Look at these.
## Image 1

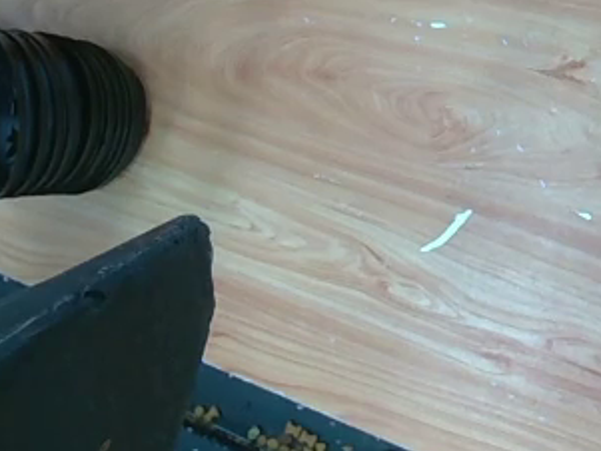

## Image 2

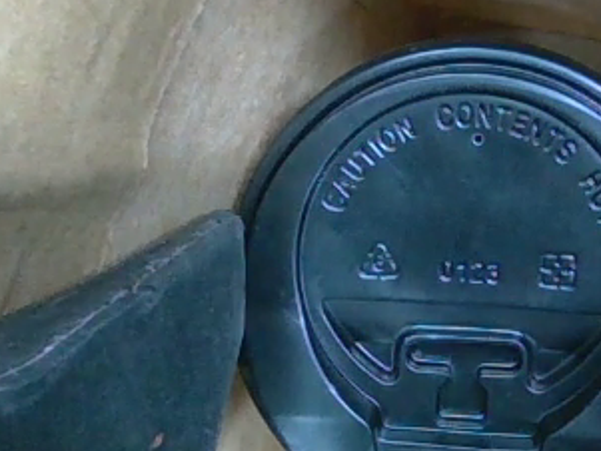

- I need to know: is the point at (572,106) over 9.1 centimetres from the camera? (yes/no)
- yes
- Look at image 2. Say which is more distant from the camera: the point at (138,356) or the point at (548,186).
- the point at (548,186)
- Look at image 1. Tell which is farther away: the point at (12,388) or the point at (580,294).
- the point at (580,294)
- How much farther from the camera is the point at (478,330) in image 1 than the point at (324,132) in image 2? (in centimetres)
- 27.3 centimetres
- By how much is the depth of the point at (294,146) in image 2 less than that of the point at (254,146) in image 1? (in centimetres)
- 34.6 centimetres
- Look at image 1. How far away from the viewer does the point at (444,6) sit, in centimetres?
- 43.2 centimetres
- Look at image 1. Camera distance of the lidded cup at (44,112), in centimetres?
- 48.4 centimetres
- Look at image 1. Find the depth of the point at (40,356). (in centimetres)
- 10.6 centimetres
